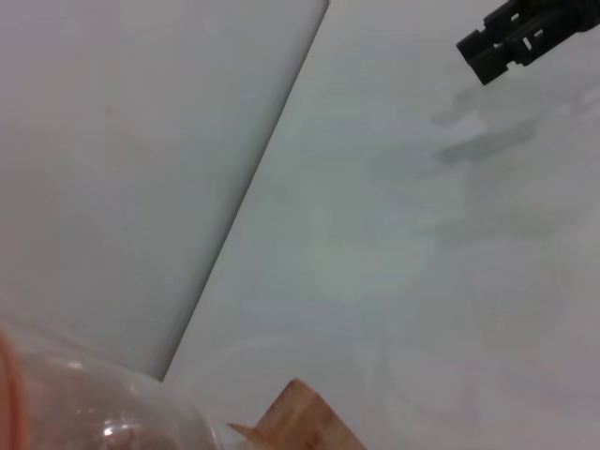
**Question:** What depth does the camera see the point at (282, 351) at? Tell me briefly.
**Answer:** The depth of the point at (282, 351) is 40 cm.

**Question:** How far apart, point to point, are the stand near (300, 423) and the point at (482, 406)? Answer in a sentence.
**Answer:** The segment joining the stand near (300, 423) and the point at (482, 406) has a length of 15 cm.

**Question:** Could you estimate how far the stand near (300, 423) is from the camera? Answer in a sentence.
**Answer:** From the viewpoint of this photo, the stand near (300, 423) is 24 cm away.

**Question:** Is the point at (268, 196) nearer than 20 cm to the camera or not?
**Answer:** no

